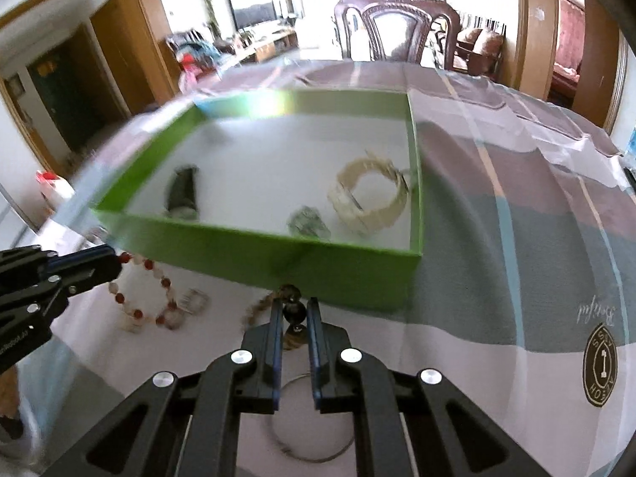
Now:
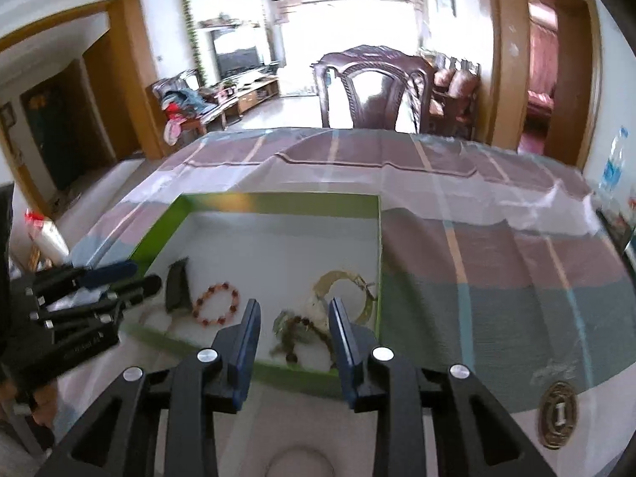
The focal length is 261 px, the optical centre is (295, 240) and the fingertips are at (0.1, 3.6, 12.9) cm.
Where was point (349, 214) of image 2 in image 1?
[376, 113]
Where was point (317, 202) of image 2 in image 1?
[342, 101]
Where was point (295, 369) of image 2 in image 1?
[315, 242]
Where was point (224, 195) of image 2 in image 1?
[237, 99]
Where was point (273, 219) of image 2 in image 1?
[293, 121]
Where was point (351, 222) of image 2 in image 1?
[379, 121]
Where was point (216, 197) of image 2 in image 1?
[229, 102]
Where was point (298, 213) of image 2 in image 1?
[320, 113]
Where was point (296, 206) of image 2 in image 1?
[318, 105]
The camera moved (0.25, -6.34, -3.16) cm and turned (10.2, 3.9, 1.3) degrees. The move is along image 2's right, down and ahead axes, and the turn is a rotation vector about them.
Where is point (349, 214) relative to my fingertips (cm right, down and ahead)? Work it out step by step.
Same point in image 1: (376, 113)
Lens distortion: too large to triangulate
Estimated depth ≈ 31.3 cm
Right of the camera = (x - centre x) * depth / focal length = (349 - 295) * 31.3 / 261 = 6.5 cm
Down from the camera = (y - centre y) * depth / focal length = (214 - 240) * 31.3 / 261 = -3.1 cm
From the fingertips = (right, down, depth) - fingertips = (6.5, -3.1, 31.3) - (0.1, 3.6, 12.9) = (6.4, -6.7, 18.4) cm
Is that point where the fingertips would close? no
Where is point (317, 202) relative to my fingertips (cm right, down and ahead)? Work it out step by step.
Same point in image 1: (342, 101)
Lens distortion: too large to triangulate
Estimated depth ≈ 31.5 cm
Right of the camera = (x - centre x) * depth / focal length = (317 - 295) * 31.5 / 261 = 2.7 cm
Down from the camera = (y - centre y) * depth / focal length = (202 - 240) * 31.5 / 261 = -4.6 cm
From the fingertips = (right, down, depth) - fingertips = (2.7, -4.6, 31.5) - (0.1, 3.6, 12.9) = (2.6, -8.2, 18.6) cm
Is that point where the fingertips would close? no
